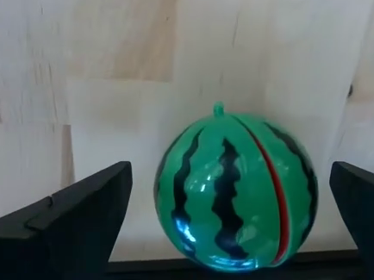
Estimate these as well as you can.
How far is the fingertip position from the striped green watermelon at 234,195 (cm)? It's 1.8cm.
